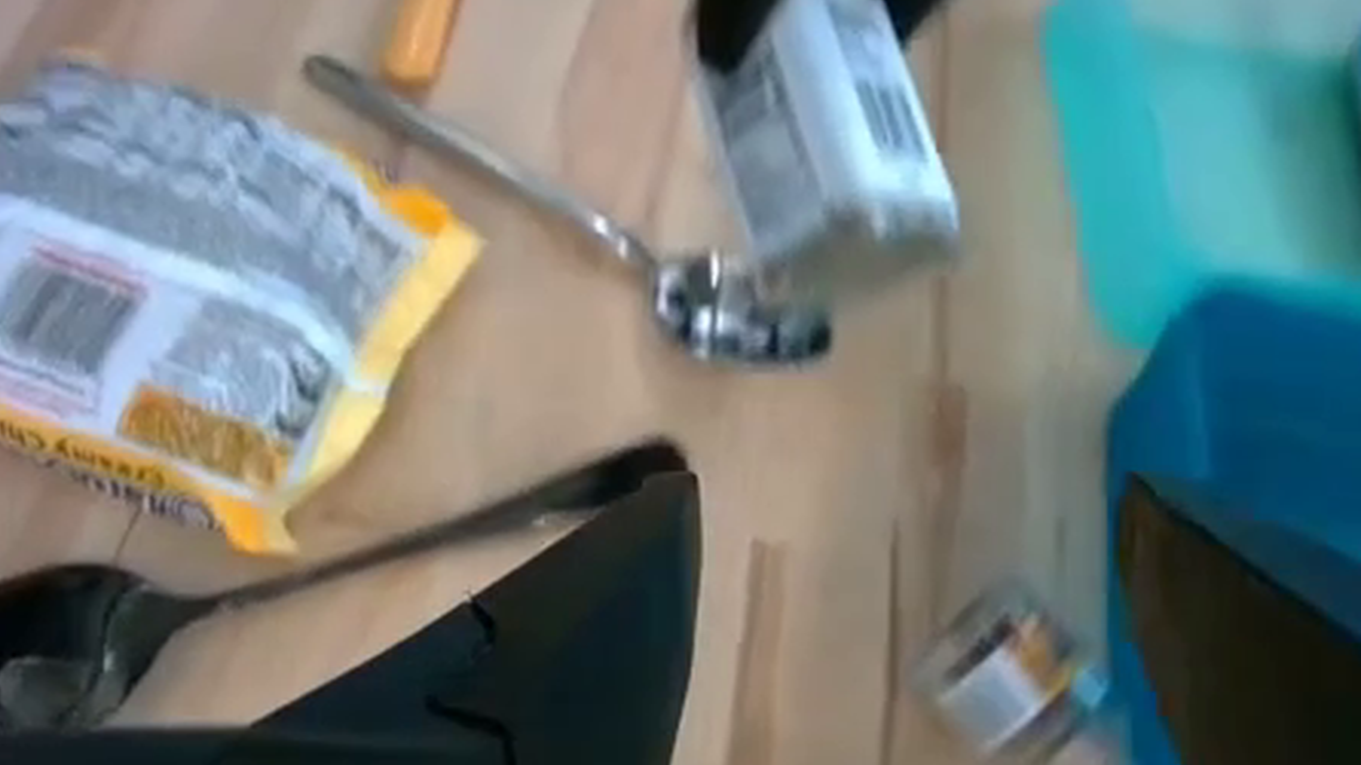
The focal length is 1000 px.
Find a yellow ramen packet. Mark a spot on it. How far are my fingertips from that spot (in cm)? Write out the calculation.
Where the fingertips would meet: pixel (930, 527), depth ~ 10.9 cm
Yellow ramen packet: pixel (154, 279), depth ~ 25.0 cm
Ahead = object depth - fingertip depth = 25.0 - 10.9 = 14.1 cm
Right of the fingertips ~ -18.2 cm
Down from the fingertips ~ -3.8 cm
Distance = sqrt(ahead**2 + right**2 + down**2) = sqrt(14.1**2 + (-18.2)**2 + (-3.8)**2) = 23.3 cm
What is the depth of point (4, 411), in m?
0.239
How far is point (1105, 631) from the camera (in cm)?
31.3
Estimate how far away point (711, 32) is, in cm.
24.3
